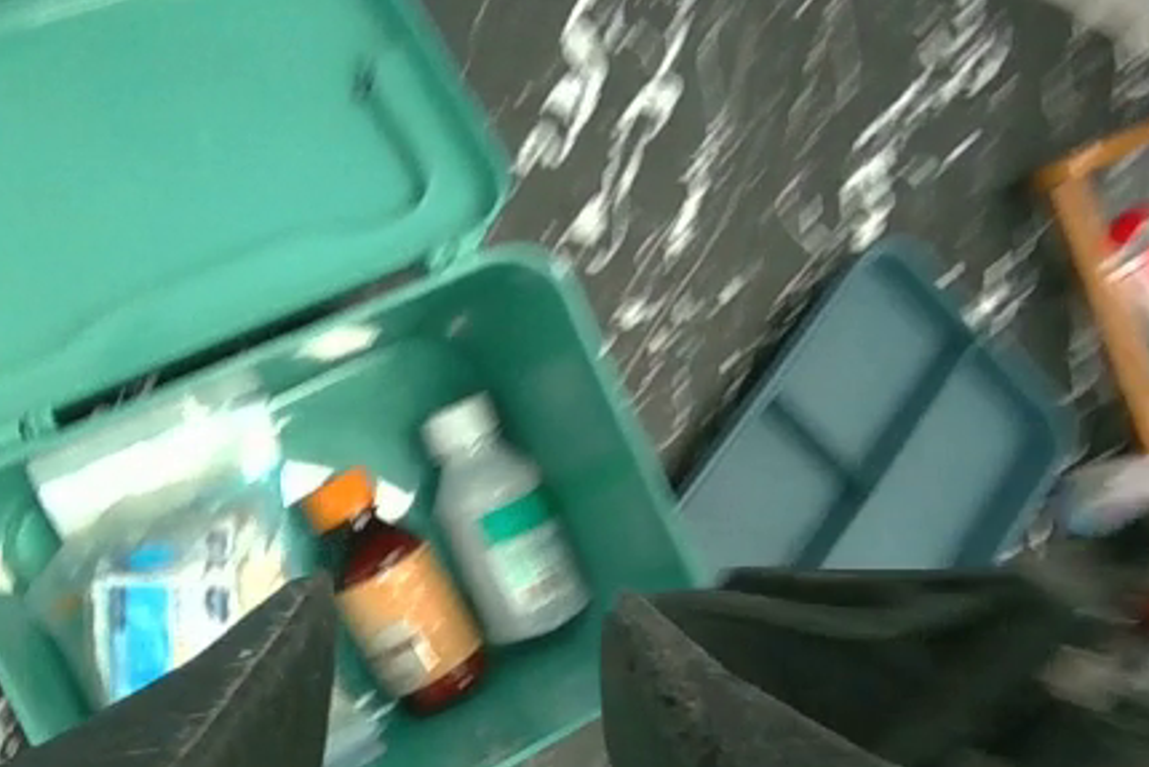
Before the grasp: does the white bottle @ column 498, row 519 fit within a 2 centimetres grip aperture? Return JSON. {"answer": false}
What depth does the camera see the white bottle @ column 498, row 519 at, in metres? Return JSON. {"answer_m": 0.427}
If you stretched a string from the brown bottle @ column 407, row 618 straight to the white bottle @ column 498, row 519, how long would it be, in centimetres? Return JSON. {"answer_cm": 5.4}
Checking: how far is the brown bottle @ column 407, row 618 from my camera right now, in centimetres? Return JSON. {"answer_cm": 41.2}
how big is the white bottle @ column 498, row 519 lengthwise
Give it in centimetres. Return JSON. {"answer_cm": 10.1}
